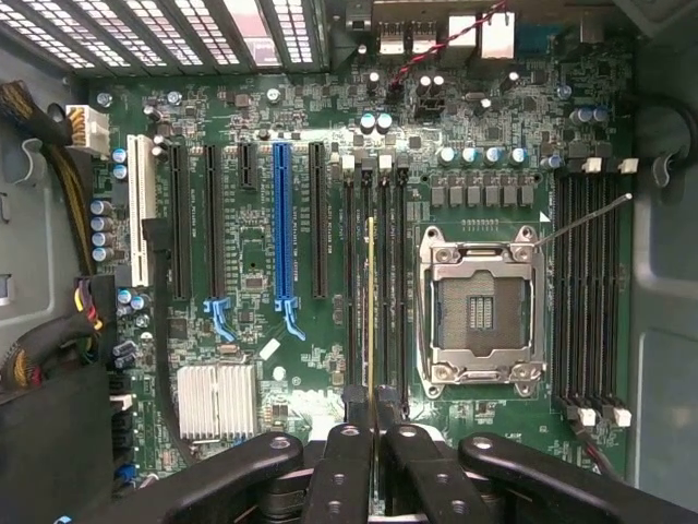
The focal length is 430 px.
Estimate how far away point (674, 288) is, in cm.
22.8
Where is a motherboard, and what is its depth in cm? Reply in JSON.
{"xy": [273, 361], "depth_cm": 26.1}
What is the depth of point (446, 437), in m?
0.262
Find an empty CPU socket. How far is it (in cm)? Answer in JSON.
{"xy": [481, 316], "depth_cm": 25.5}
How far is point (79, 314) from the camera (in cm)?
20.5
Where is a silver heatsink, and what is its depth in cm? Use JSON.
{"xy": [216, 400], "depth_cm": 25.6}
